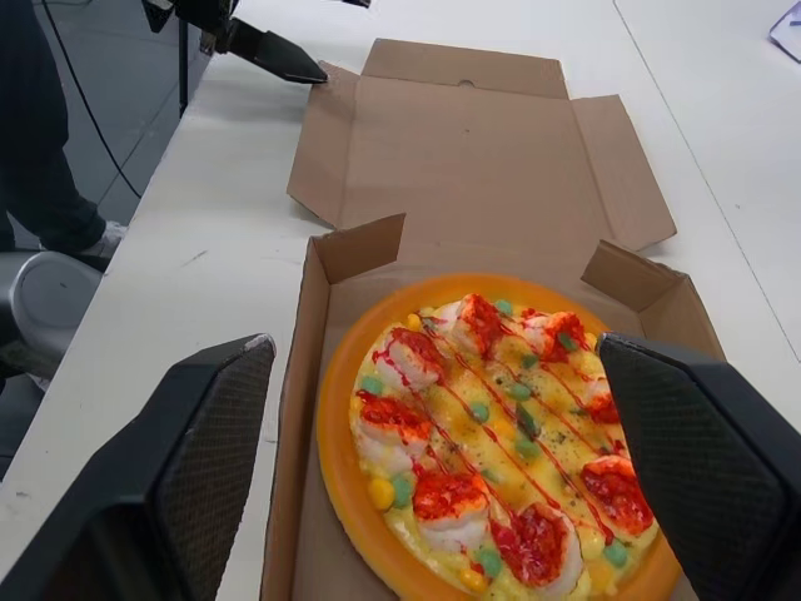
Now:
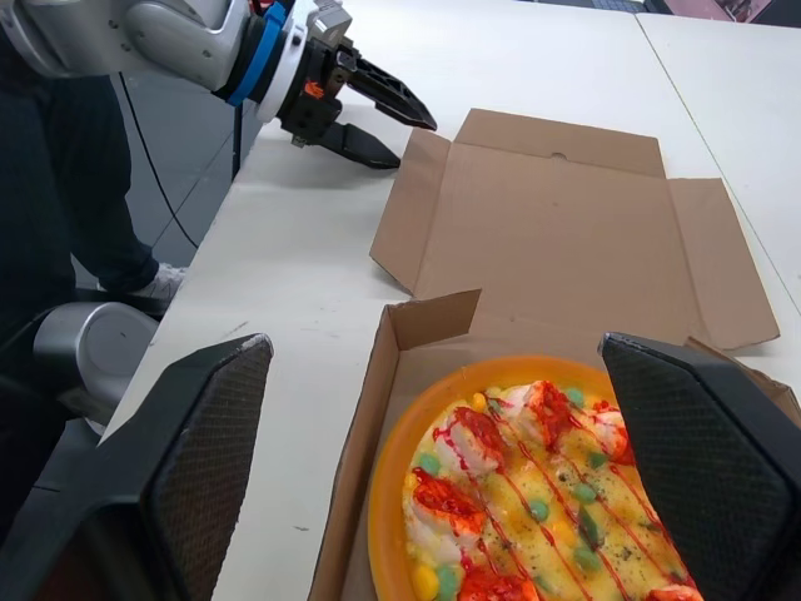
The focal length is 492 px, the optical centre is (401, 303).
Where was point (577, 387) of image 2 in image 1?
[505, 298]
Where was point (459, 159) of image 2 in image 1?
[369, 92]
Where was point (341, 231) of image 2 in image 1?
[254, 172]
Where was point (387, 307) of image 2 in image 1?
[312, 239]
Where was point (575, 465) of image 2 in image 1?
[509, 368]
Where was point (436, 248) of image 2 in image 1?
[355, 182]
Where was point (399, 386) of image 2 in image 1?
[334, 318]
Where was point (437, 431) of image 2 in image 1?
[376, 353]
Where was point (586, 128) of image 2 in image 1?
[491, 54]
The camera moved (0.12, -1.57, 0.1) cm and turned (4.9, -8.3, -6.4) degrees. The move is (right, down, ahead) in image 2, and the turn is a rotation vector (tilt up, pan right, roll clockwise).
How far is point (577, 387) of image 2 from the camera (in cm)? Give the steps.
Same point in image 1: (505, 298)
Lens distortion: small
Without the rotation = (505, 298) rotated by (-4.9, 8.3, 6.4) degrees = (580, 357)
Disparity in y = 357 - 387 = -30 px
Pixels from centre = 357 - 303 = 54 px
Depth = (focal length * move down - pixels from centre * move ahead) / disparity = (492 * (-1.57) - 54 * 0.1) / (-30) = (-772.44 - 5.4) / (-30) = -777.84 / (-30) = 25.9 cm
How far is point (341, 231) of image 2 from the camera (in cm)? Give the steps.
Same point in image 1: (254, 172)
Lens distortion: small
Without the rotation = (254, 172) rotated by (-4.9, 8.3, 6.4) degrees = (343, 208)
Disparity in y = 208 - 231 = -23 px
Pixels from centre = 208 - 303 = -95 px
Depth = (focal length * move down - pixels from centre * move ahead) / disparity = (492 * (-1.57) - (-95) * 0.1) / (-23) = (-772.44 - (-9.5)) / (-23) = -762.94 / (-23) = 33.2 cm
